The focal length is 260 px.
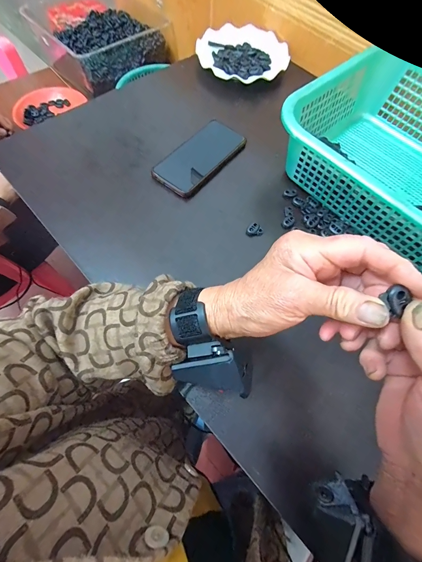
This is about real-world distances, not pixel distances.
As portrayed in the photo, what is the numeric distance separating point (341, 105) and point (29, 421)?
0.58m

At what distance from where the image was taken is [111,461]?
0.21 meters

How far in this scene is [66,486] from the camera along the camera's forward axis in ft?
0.57

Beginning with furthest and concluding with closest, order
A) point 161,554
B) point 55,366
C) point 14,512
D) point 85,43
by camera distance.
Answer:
point 85,43
point 55,366
point 161,554
point 14,512

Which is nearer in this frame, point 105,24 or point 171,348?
point 171,348

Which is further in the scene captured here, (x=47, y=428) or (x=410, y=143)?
(x=410, y=143)

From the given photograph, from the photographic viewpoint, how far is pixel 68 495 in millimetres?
170

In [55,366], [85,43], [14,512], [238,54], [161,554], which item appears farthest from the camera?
[85,43]

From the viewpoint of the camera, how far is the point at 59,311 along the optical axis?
251 millimetres

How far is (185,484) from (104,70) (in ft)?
3.14

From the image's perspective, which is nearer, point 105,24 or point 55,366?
point 55,366

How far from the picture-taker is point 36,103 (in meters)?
0.76

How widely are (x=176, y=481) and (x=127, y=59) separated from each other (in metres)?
0.99

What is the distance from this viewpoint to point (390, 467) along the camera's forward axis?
17.7 cm

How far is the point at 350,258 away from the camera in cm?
17.7

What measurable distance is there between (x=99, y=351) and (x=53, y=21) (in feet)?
4.79

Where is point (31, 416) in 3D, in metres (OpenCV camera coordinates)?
(-0.133, 0.101, 0.195)

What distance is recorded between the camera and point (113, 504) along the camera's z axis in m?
0.19

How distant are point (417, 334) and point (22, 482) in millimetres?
255

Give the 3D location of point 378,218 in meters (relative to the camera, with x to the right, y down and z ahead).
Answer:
(0.213, -0.079, 0.334)

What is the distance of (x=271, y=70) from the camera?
0.52 metres

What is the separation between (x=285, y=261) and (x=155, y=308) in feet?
0.38

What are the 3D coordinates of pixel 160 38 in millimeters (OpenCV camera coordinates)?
(-141, -675, 731)
